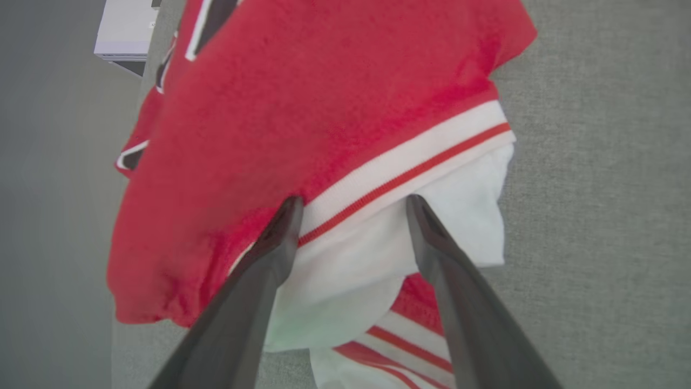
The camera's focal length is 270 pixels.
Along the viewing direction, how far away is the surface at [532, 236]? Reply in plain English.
It's 0.120 metres away.

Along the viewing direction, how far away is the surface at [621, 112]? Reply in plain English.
It's 0.118 metres away.

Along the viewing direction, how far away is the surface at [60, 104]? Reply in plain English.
It's 0.682 metres away.

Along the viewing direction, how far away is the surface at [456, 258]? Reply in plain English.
It's 0.074 metres away.

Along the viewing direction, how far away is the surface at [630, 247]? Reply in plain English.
It's 0.112 metres away.

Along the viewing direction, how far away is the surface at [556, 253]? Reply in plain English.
It's 0.118 metres away.

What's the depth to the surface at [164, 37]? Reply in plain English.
0.184 metres or so.

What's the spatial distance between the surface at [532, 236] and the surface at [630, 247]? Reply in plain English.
Approximately 0.043 metres.

